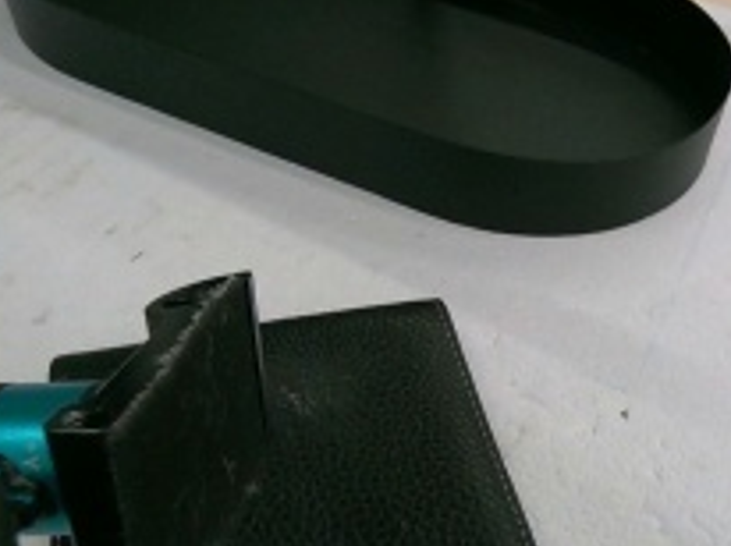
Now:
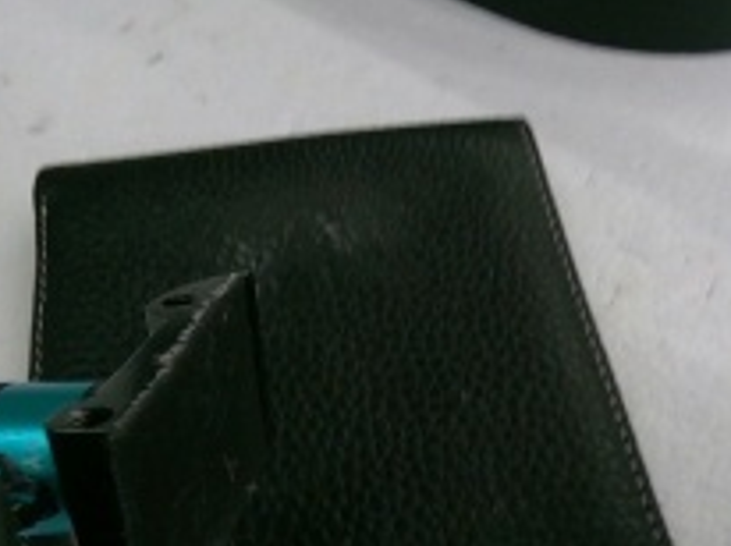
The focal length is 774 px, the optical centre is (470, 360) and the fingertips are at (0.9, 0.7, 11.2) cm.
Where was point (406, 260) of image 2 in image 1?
[353, 419]
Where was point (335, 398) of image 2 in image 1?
[303, 533]
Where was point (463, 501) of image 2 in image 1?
out of view
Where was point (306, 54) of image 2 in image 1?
[263, 248]
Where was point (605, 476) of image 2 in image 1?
out of view
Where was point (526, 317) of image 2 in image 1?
[450, 459]
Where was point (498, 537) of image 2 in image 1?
out of view
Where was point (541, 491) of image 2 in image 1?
out of view
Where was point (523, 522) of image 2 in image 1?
out of view
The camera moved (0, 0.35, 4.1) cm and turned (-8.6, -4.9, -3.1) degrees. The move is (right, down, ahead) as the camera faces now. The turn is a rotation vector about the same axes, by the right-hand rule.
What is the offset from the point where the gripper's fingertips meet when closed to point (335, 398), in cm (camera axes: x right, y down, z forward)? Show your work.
Match in image 1: (303, 533)
Lens distortion: small
Corrected for the turn = (303, 533) rotated by (8.6, 4.9, 3.1) degrees = (368, 405)
Disparity in x = 368 - 335 = 33 px
Pixels from centre = 368 - 470 = -102 px
Depth = (focal length * move right - pixels from centre * move ahead) / disparity = (774 * 0 - (-102) * 4.1) / 33 = (0 - (-418.2)) / 33 = 418.2 / 33 = 12.7 cm
Right of the camera = (x - centre x) * depth / focal length = (335 - 470) * 12.7 / 774 = -2.2 cm
Down from the camera = (y - centre y) * depth / focal length = (398 - 360) * 12.7 / 774 = 0.6 cm
From the fingertips = (right, down, depth) - fingertips = (-2.2, 0.6, 12.7) - (0.9, 0.7, 11.2) = (-3.1, -0.1, 1.5) cm
Would the fingertips close on that exact spot? maybe
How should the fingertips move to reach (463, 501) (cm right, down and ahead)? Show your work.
Match in image 1: out of view, so can't triangulate
Estimated depth: about 12.4 cm
Right of the camera = (x - centre x) * depth / focal length = (463 - 470) * 12.4 / 774 = -0.1 cm
Down from the camera = (y - centre y) * depth / focal length = (501 - 360) * 12.4 / 774 = 2.3 cm
From the fingertips = (right, down, depth) - fingertips = (-0.1, 2.3, 12.4) - (0.9, 0.7, 11.2) = (-1.0, 1.6, 1.2) cm
Would the fingertips close on that exact spot? no
